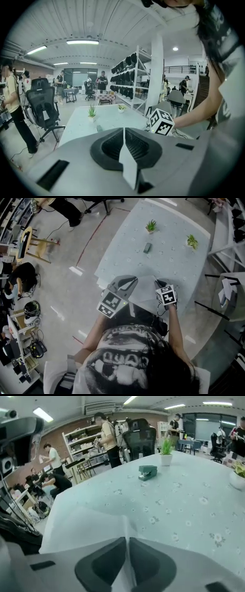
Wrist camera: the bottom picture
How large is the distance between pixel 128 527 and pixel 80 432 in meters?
4.481

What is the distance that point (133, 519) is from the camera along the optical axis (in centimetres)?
14.1

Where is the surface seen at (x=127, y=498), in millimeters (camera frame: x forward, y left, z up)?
(191, -12, -11)

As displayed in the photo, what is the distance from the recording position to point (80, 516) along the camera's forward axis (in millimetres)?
179

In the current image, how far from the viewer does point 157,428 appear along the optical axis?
4.361 m

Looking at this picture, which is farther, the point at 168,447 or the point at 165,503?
the point at 168,447

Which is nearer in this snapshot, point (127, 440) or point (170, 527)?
point (170, 527)

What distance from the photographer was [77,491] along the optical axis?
0.292 meters

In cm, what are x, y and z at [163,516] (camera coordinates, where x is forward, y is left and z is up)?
(12.9, -7.4, -3.9)

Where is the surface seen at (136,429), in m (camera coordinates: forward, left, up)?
(0.958, -0.188, 0.932)

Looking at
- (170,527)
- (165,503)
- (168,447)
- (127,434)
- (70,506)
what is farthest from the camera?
(127,434)

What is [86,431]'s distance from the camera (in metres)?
3.060

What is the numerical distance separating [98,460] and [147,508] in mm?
4150

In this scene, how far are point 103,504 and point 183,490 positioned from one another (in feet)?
0.670

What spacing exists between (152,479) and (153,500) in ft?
0.300

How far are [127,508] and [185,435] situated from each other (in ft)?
12.769

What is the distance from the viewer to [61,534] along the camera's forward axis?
143mm

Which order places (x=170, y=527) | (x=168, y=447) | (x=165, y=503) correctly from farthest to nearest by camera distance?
1. (x=168, y=447)
2. (x=165, y=503)
3. (x=170, y=527)

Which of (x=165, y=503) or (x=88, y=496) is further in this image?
(x=88, y=496)

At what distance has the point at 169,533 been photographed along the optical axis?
0.102 metres

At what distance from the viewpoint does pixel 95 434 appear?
10.597ft

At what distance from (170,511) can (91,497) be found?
0.207 m

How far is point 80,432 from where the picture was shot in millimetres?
2917
